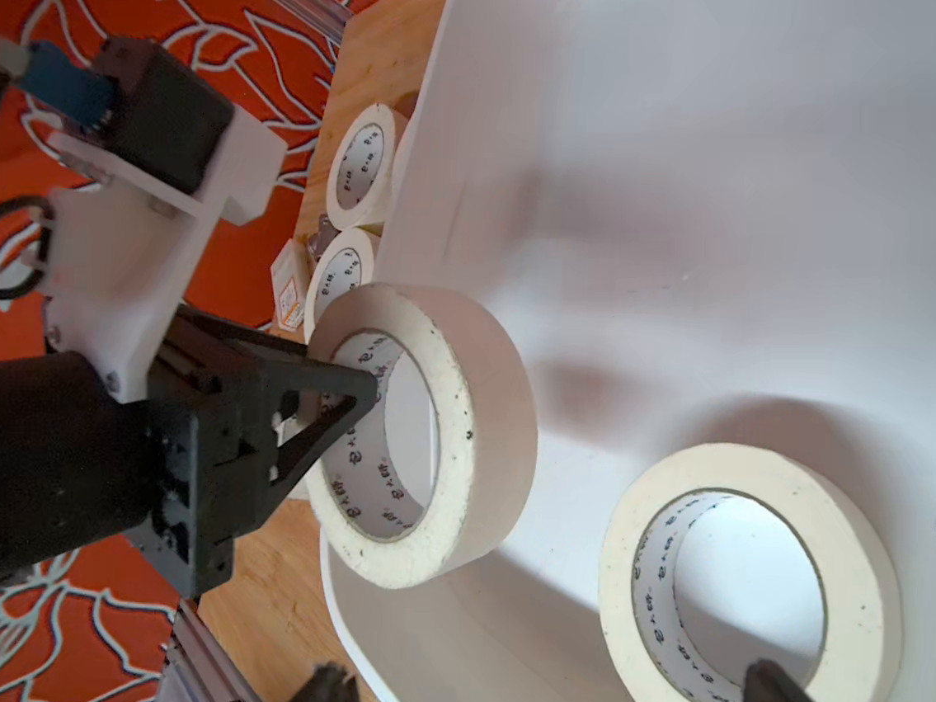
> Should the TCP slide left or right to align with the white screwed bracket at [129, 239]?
Left.
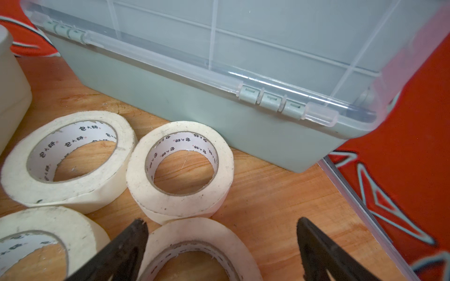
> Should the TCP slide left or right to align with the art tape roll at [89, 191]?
Left.
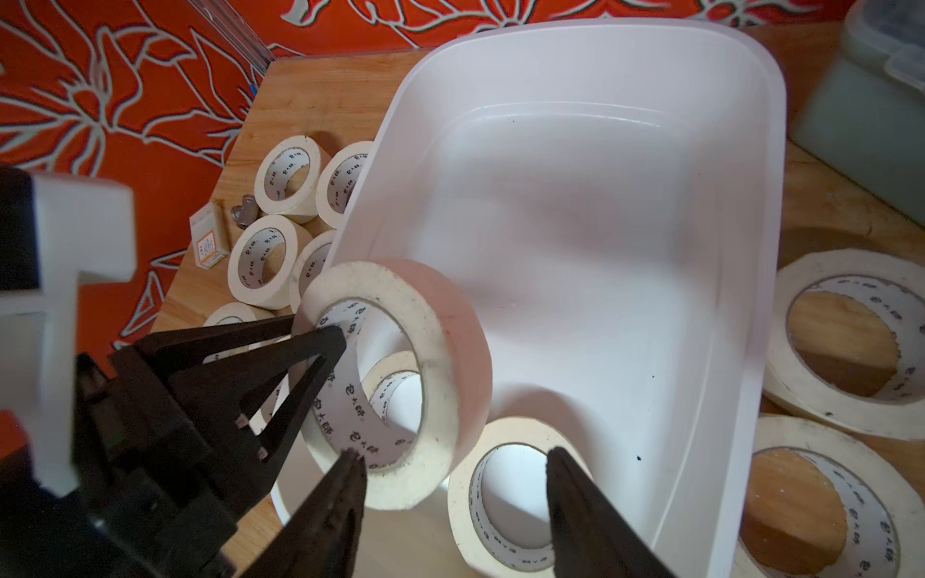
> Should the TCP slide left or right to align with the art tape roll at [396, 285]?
Left.
